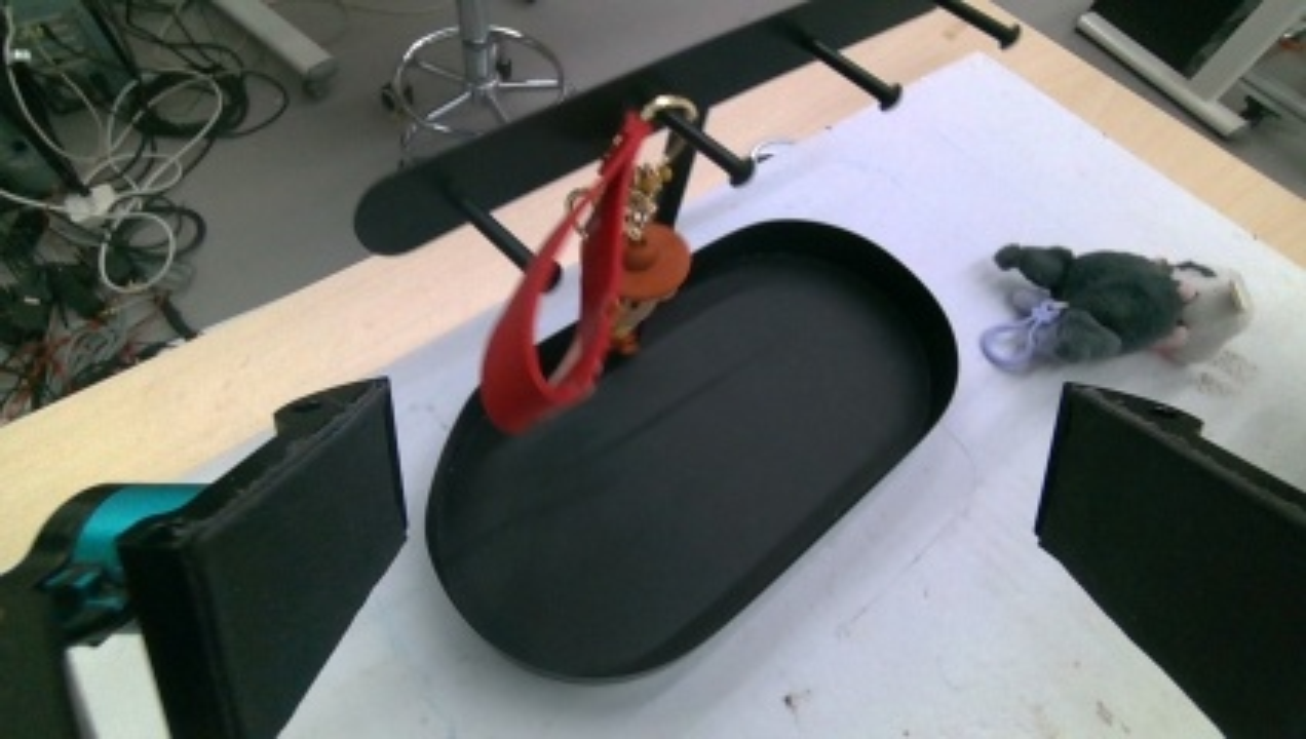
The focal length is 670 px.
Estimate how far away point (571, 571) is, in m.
0.30
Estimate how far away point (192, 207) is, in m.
1.17
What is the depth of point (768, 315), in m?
0.39
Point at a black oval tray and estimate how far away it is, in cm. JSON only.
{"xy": [617, 521], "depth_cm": 31.6}
